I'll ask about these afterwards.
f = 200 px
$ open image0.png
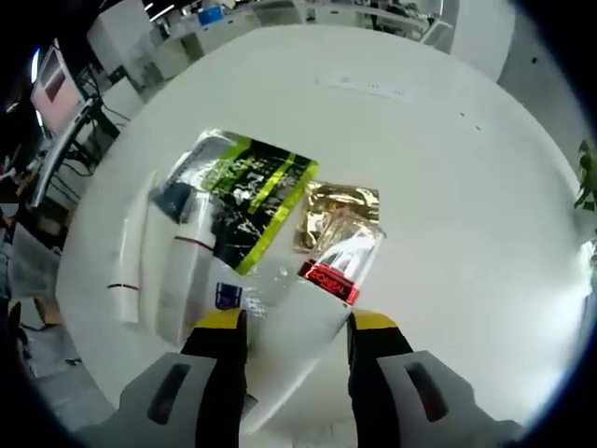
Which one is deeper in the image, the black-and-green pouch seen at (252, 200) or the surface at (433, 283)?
The black-and-green pouch seen at (252, 200)
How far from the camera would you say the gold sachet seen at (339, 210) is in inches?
About 6.1 in
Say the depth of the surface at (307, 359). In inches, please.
About 3.4 in
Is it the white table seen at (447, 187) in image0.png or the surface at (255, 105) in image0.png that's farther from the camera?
The surface at (255, 105) in image0.png
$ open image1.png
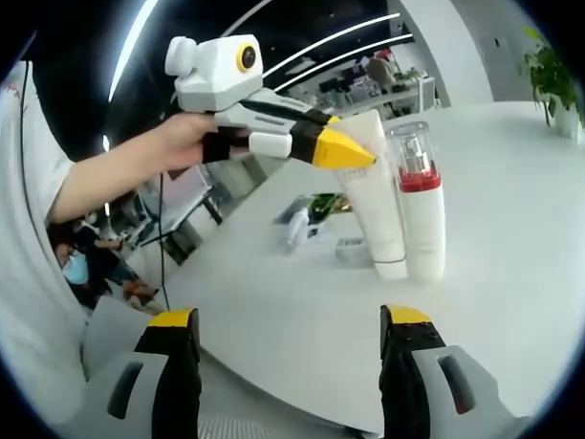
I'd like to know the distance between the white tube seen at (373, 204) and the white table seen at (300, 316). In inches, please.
About 6.6 in
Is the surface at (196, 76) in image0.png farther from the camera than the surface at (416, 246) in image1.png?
Yes
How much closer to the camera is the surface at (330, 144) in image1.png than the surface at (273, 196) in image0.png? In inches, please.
1.1 in
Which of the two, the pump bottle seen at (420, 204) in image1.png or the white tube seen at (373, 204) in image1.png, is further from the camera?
The white tube
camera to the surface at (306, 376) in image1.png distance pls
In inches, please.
About 6.5 in
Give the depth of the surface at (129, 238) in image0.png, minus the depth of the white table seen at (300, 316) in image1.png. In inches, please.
-3.6 in
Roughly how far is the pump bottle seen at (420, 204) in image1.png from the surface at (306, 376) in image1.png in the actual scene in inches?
About 7.9 in
